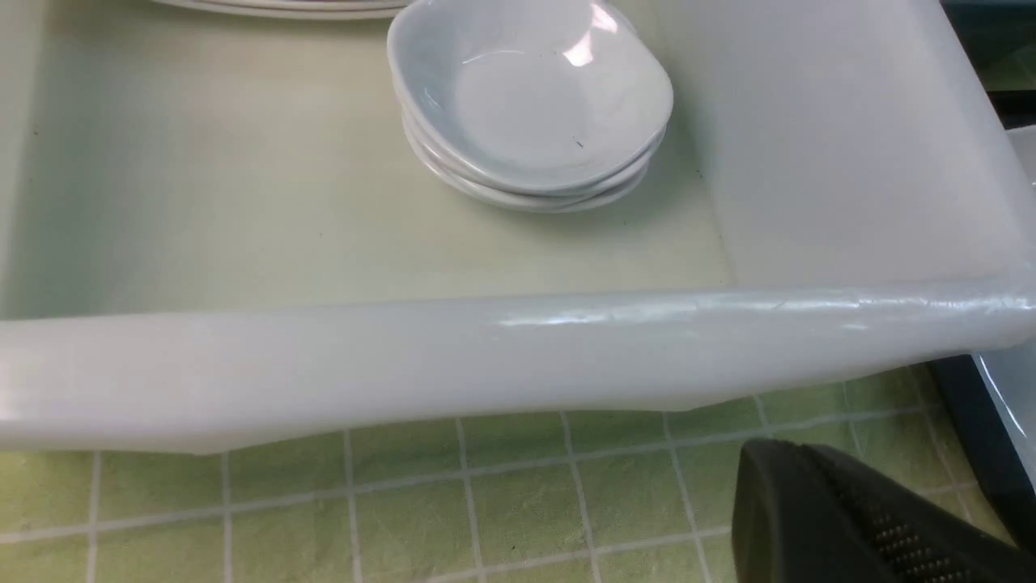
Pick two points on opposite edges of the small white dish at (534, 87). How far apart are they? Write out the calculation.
True span ≈ 13.0 cm
Opposite edges: (399, 96), (672, 96)
Apparent span = 672 − 399 = 273 px
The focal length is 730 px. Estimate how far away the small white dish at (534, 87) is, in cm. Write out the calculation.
Distance = focal length × true span ÷ apparent span = 730 × 13.0 ÷ 273 = 34.8 cm
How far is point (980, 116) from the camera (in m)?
0.26
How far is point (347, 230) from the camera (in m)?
0.35
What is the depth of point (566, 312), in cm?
19.3
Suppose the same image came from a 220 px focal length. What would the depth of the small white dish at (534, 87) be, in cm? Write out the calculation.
Distance = focal length × true span ÷ apparent span = 220 × 13.0 ÷ 273 = 10.5 cm
